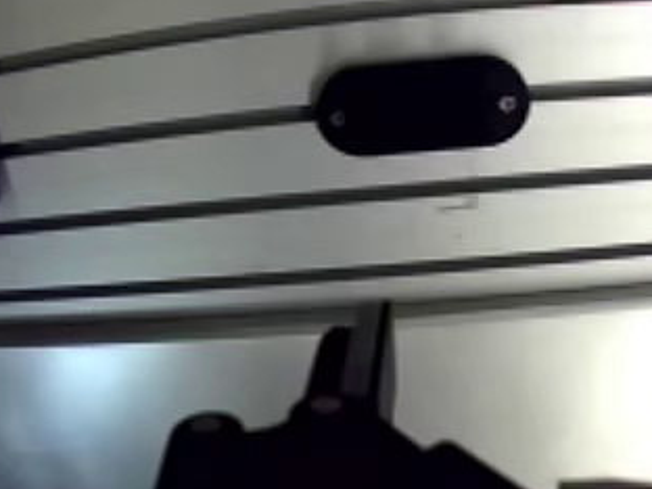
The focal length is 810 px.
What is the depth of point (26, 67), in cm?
37.9
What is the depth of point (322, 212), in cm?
42.8
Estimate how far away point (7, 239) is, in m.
0.434
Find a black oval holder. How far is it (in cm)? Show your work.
Position in the image: (423, 105)
Edge pixels: (314, 115), (528, 97)
Apparent size = √((528 - 314)² + (115 - 97)²) = 215 px
Physical size ≈ 10.5 cm
Distance from the camera = focal length × physical size / apparent size = 810 × 10.5 / 215 = 39.6 cm
